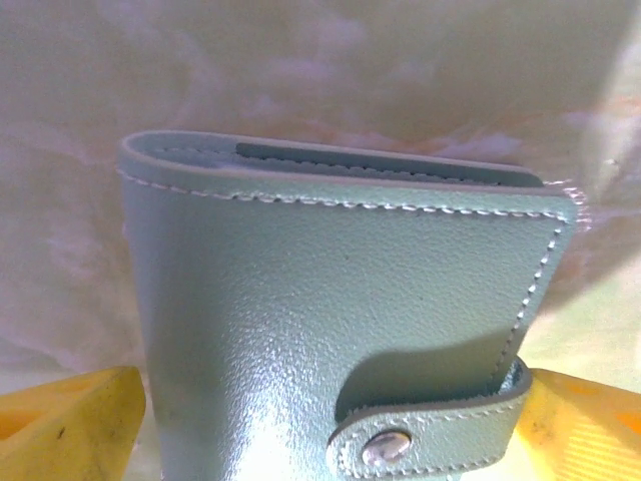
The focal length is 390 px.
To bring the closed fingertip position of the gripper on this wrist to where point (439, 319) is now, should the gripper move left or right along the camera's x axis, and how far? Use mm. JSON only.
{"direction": "right", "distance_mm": 20}

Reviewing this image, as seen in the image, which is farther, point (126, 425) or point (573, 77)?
point (126, 425)

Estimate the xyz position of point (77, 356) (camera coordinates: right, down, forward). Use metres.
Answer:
(-0.061, 0.029, 0.098)

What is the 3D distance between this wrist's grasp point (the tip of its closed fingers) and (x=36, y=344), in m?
0.07

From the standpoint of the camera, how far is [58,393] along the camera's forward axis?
78 mm

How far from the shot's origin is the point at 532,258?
6.7 cm

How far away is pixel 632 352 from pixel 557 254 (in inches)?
2.20

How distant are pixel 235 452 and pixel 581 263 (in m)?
0.09

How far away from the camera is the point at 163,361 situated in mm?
74

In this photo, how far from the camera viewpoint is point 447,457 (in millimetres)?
82

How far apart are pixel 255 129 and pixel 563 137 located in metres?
0.06

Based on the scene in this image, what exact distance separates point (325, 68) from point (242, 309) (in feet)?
0.14

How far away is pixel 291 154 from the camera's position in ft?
0.22

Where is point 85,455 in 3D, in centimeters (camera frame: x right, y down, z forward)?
(-4.5, 4.1, 7.5)

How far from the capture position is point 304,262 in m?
0.06

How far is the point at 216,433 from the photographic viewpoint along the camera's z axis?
0.08 metres

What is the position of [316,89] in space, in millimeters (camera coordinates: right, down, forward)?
(-1, -26, 69)

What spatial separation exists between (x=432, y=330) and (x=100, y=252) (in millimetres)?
70

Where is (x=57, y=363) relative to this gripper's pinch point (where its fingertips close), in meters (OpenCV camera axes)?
(-0.068, 0.001, 0.004)

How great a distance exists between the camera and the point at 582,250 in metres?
0.09

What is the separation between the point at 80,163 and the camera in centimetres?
7.5

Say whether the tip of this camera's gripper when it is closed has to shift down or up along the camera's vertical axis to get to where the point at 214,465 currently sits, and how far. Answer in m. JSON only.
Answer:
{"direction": "down", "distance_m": 0.018}

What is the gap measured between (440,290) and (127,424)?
2.99 inches

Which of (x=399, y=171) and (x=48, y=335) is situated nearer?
(x=399, y=171)
